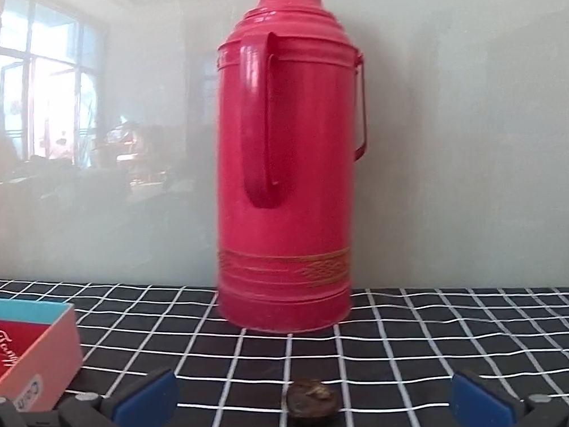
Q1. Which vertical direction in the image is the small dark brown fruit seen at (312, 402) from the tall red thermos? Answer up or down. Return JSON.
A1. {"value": "down"}

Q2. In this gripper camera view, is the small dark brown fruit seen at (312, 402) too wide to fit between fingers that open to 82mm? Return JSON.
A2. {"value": false}

